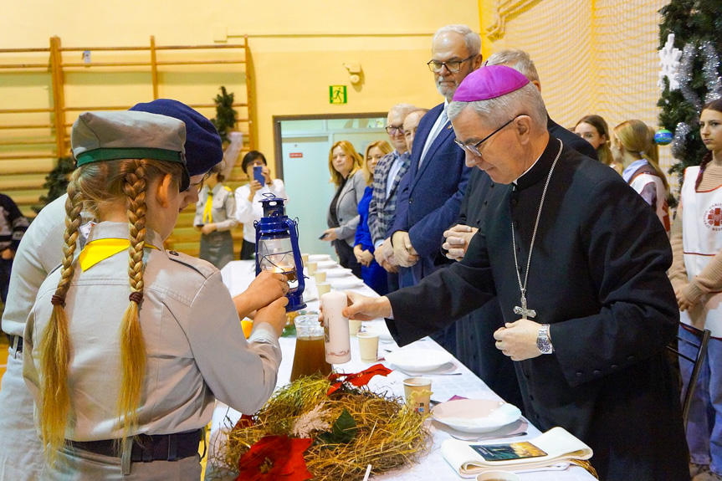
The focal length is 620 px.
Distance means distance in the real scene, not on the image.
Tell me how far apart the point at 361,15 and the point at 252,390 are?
754cm

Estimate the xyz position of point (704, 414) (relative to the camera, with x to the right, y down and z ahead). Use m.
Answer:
(1.74, 0.88, 3.12)

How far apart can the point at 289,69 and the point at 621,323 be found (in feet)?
23.0

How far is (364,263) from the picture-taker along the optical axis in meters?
4.76

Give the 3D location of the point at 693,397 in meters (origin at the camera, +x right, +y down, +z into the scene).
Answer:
(1.68, 0.79, 3.12)

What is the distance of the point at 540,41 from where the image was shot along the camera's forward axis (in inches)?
268

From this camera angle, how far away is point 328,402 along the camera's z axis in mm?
1469

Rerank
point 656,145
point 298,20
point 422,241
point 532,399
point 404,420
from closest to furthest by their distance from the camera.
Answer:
point 404,420 < point 532,399 < point 422,241 < point 656,145 < point 298,20

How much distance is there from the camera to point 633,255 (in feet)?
4.75

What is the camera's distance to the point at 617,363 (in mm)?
1457

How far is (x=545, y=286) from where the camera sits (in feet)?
5.32

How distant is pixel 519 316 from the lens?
1726 millimetres

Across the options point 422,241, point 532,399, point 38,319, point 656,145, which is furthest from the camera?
point 656,145

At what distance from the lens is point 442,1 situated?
8.10 metres

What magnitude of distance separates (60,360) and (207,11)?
7.41 metres

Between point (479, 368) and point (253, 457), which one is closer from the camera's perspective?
point (253, 457)

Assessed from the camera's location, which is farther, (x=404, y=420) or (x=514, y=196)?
(x=514, y=196)

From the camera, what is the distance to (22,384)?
63.1 inches

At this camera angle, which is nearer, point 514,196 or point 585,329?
point 585,329

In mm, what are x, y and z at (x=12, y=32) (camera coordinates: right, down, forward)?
(-4135, -2475, 7324)

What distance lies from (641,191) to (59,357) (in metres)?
3.38

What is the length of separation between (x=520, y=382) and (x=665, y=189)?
8.26 feet

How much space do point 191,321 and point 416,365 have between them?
1.05 m
